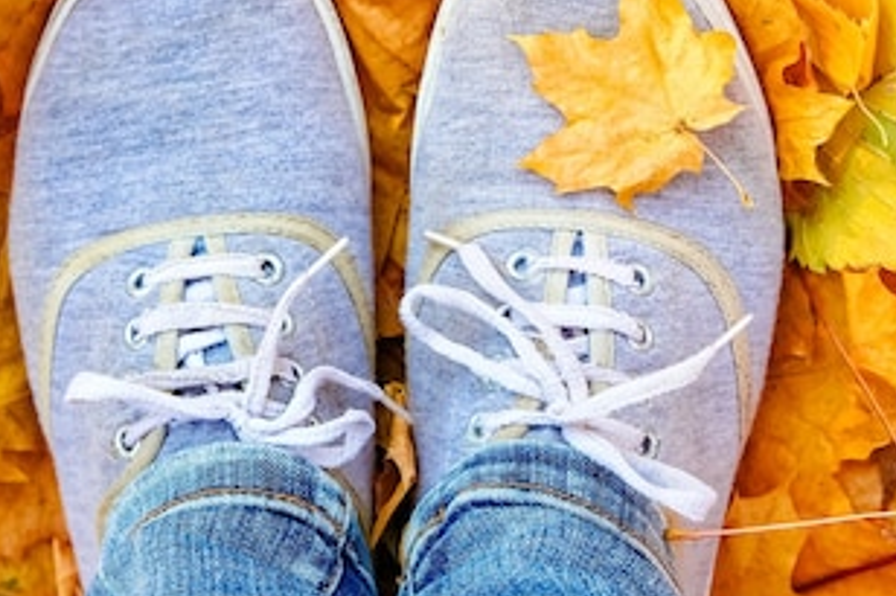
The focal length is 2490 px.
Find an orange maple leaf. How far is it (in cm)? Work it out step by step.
Pixel: (632, 94)
Opposite edges: (557, 184), (690, 15)
Apparent size = √((690 - 557)² + (184 - 15)²) = 215 px
Actual size ≈ 5.5 cm
Depth = focal length × actual size / apparent size = 2490 × 5.5 / 215 = 63.7 cm
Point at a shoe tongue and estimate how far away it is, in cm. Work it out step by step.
Pixel: (205, 298)
Opposite edges: (196, 239), (208, 361)
Apparent size = √((208 - 196)² + (361 - 239)²) = 123 px
Actual size ≈ 3.3 cm
Depth = focal length × actual size / apparent size = 2490 × 3.3 / 123 = 66.8 cm
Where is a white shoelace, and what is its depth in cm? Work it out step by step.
Pixel: (565, 370)
Opposite edges: (432, 239), (717, 492)
Apparent size = √((717 - 432)² + (492 - 239)²) = 381 px
Actual size ≈ 9.8 cm
Depth = focal length × actual size / apparent size = 2490 × 9.8 / 381 = 64.0 cm
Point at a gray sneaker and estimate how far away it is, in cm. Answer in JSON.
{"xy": [583, 257], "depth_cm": 65.9}
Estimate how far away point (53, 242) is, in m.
0.672
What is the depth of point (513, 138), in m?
0.664
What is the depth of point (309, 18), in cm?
66.9
